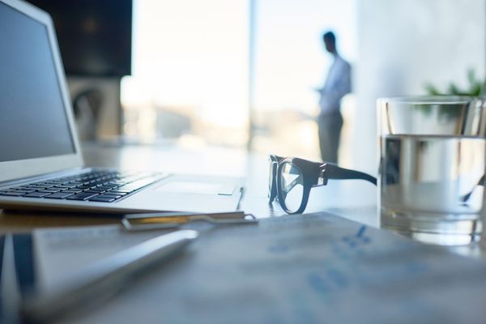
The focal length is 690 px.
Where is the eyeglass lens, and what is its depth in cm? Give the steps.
Location: (292, 186)
Endpoints: (289, 162), (294, 211)
Size in pixels = √((294 - 289)² + (211 - 162)²) = 49 px
Real size ≈ 3.8 cm
Depth = focal length · real size / size in pixels = 690 · 3.8 / 49 = 53.5 cm
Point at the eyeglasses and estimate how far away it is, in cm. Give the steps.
Location: (303, 180)
Endpoints: (268, 185), (375, 177)
Size in pixels = √((375 - 268)² + (185 - 177)²) = 107 px
Real size ≈ 8.2 cm
Depth = focal length · real size / size in pixels = 690 · 8.2 / 107 = 52.9 cm
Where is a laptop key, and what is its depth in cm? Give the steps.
Location: (82, 196)
Endpoints: (66, 198), (97, 193)
Size in pixels = √((97 - 66)² + (198 - 193)²) = 31 px
Real size ≈ 2.3 cm
Depth = focal length · real size / size in pixels = 690 · 2.3 / 31 = 51.2 cm
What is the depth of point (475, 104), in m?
0.47
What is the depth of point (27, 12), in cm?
69.0
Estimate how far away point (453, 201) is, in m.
0.45
